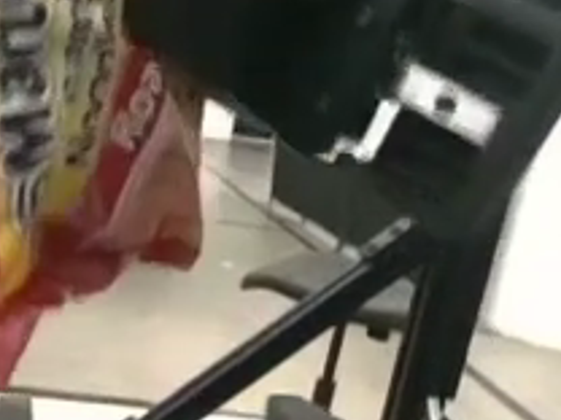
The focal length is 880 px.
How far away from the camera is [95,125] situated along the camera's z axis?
0.203 meters

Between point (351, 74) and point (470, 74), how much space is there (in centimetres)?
3.0

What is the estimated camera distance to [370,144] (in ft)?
0.873

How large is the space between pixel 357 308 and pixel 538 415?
3.042m

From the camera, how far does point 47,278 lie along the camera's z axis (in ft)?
0.659

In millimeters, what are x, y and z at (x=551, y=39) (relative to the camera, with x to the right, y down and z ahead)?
(64, -41, 239)

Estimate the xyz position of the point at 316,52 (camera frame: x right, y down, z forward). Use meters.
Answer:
(0.008, -0.042, 0.249)

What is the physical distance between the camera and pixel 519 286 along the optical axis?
4.442 m

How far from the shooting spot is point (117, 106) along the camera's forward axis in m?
0.207

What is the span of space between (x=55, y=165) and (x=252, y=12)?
0.217ft

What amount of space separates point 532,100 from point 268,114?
0.215ft

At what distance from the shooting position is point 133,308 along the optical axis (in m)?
3.641

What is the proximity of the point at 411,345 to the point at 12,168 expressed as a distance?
0.483 m

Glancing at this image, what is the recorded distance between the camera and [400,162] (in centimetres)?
26.2

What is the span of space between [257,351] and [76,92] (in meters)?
0.421

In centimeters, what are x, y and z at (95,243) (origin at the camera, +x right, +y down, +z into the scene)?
(-4.6, 0.8, 21.6)

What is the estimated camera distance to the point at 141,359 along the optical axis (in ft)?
9.997

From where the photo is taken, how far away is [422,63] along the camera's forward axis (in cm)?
25.8
